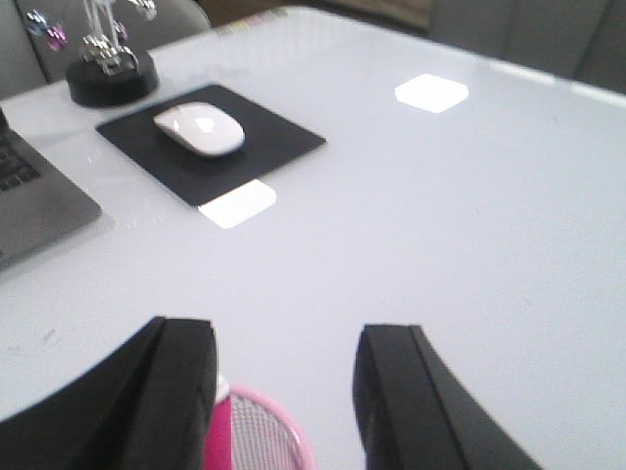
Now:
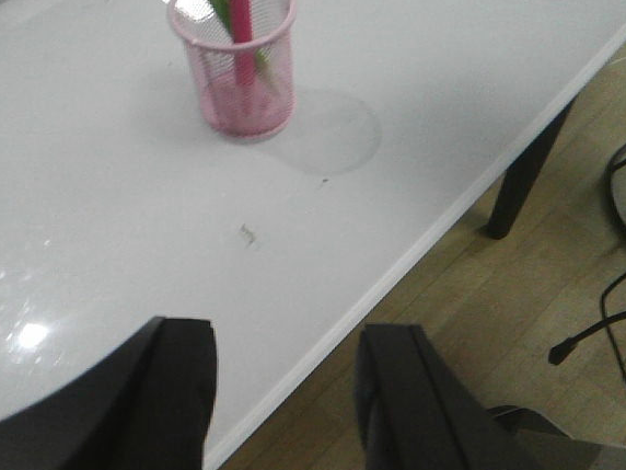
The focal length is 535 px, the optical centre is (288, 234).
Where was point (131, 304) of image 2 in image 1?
out of view
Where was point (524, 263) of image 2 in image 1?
out of view
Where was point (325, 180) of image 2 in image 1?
out of view
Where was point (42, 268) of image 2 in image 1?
out of view
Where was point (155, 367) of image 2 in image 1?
on the gripper
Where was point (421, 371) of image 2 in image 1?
on the gripper
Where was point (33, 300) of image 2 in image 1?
out of view
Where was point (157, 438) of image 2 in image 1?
on the gripper
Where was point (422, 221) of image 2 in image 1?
out of view
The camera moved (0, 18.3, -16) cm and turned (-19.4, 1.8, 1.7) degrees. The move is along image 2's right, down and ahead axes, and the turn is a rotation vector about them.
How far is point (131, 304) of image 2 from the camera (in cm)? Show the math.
In image 1: out of view, so can't triangulate
Estimated depth: about 36.8 cm
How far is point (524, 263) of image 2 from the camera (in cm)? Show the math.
In image 1: out of view, so can't triangulate
Estimated depth: about 112.5 cm
